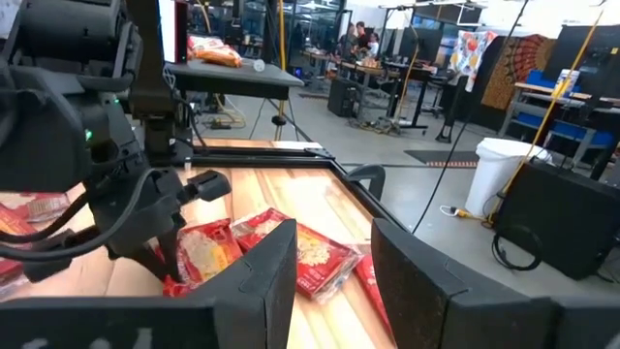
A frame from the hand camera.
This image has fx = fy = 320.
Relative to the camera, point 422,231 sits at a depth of 84.6 inches.
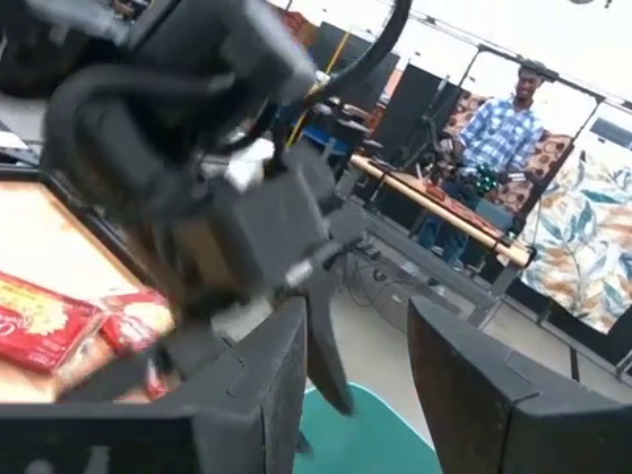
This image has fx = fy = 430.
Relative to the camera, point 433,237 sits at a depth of 110.0 inches.
